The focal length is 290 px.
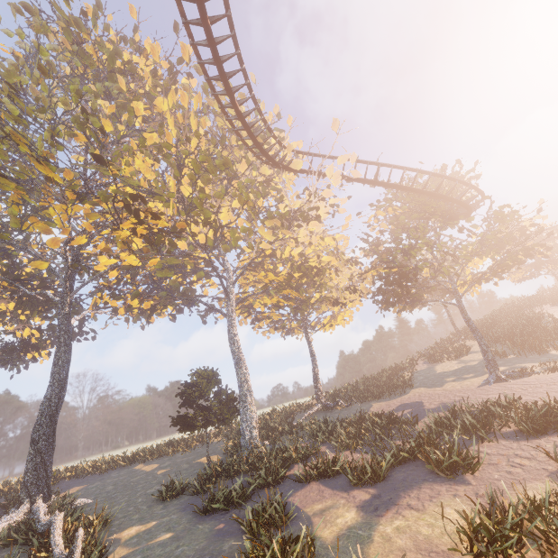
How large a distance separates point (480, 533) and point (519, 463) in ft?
14.1

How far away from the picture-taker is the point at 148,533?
1283cm

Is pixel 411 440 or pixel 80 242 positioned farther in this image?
pixel 80 242

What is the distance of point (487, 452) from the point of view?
11810 mm

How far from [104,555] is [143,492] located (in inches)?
262

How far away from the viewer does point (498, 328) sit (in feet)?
117

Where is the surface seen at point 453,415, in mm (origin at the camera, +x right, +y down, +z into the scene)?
(10539, 8196, 17439)

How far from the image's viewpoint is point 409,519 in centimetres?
896

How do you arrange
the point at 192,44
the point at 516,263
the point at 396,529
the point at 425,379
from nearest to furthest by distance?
the point at 396,529, the point at 192,44, the point at 516,263, the point at 425,379

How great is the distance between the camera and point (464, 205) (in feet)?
71.5

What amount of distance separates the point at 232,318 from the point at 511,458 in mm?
19336

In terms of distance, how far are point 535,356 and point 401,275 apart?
13.7 metres

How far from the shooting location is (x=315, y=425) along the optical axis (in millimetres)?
23547

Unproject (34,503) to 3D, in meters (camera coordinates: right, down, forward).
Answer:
(-14.44, 13.25, 17.27)

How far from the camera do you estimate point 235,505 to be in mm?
12977

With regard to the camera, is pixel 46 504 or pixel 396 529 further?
pixel 46 504

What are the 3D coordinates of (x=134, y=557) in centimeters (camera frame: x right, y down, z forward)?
(-544, 1049, 1101)

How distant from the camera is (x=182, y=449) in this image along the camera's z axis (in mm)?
25335

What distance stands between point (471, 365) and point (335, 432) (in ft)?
57.7

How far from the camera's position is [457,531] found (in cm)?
688

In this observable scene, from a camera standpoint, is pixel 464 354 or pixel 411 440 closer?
pixel 411 440

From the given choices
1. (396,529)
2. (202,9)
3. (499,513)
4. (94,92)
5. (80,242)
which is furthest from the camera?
(80,242)

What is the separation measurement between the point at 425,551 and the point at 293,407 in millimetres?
24626
